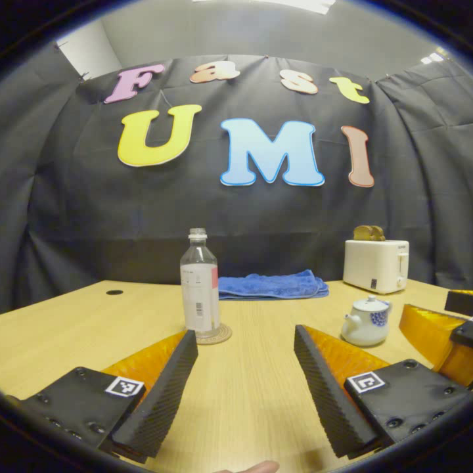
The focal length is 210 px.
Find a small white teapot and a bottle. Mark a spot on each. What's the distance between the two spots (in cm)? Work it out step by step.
Small white teapot: pixel (364, 330), depth ≈ 24.6 cm
Bottle: pixel (198, 263), depth ≈ 34.3 cm
Offset across the image ≈ 27.9 cm
Depth offset = 34.3 - 24.6 = 9.7 cm
Total distance = √(offset across the image² + depth offset²) = √(27.9² + 9.7²) = 29.5 cm
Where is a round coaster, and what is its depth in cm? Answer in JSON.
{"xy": [225, 332], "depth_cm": 36.5}
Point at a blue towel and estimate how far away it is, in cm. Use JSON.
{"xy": [294, 286], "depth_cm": 60.7}
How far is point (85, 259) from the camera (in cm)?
70.5
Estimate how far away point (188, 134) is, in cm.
70.3
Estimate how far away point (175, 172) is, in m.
0.704
